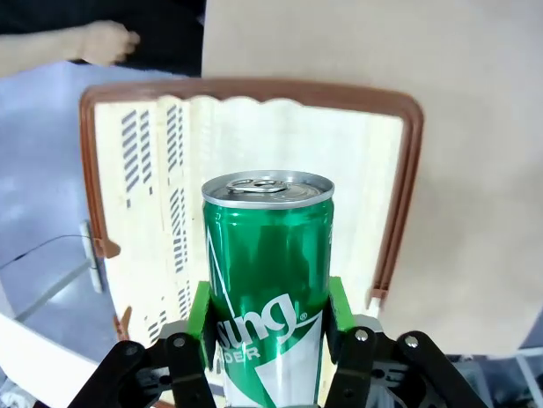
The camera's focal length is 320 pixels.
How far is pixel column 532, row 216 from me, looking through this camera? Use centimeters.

35.0 cm

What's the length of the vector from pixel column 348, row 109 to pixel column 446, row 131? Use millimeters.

242 mm

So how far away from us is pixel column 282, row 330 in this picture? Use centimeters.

11.4 cm

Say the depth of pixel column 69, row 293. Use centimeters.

178.0 cm

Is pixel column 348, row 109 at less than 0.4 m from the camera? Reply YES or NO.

YES

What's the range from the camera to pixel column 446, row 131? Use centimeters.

34.8 cm

